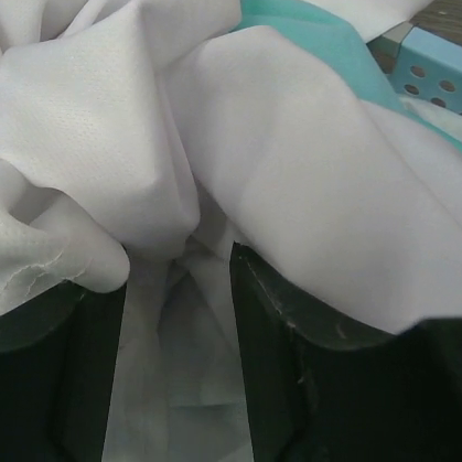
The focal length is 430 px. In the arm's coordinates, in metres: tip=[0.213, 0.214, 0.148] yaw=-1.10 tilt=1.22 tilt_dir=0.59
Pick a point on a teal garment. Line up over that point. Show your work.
Teal garment: pixel (320, 32)
Spot straight below the gripper: (177, 254)
Offset right in the picture ~ 0.055 m
Offset up in the picture ~ 0.082 m
Picture right, in the arm's axes = (cos(yaw), sin(yaw)) = (cos(-1.10), sin(-1.10)) = (0.454, -0.891)
Picture up, in the arm's axes = (-sin(yaw), cos(yaw)) = (0.891, 0.454)
Move = offset right * picture right + offset up * picture up = 0.055 * (0.454, -0.891) + 0.082 * (0.891, 0.454) = (0.098, -0.012) m
Goal = tip + move = (0.213, 0.214) + (0.098, -0.012) = (0.311, 0.202) m
Length of the move = sqrt(0.098**2 + (-0.012)**2) = 0.099 m
Lined up to begin with (within 0.02 m)? 0.099 >= 0.02, so no
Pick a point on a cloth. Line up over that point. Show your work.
Cloth: pixel (85, 128)
Spot straight below the gripper: (177, 254)
Offset right in the picture ~ -0.003 m
Offset up in the picture ~ 0.019 m
Picture right, in the arm's axes = (cos(yaw), sin(yaw)) = (cos(-1.10), sin(-1.10)) = (0.454, -0.891)
Picture up, in the arm's axes = (-sin(yaw), cos(yaw)) = (0.891, 0.454)
Move = offset right * picture right + offset up * picture up = -0.003 * (0.454, -0.891) + 0.019 * (0.891, 0.454) = (0.016, 0.011) m
Goal = tip + move = (0.213, 0.214) + (0.016, 0.011) = (0.229, 0.225) m
Length of the move = sqrt(0.016**2 + 0.011**2) = 0.019 m
Lined up to begin with (within 0.02 m)? 0.019 < 0.02, so yes
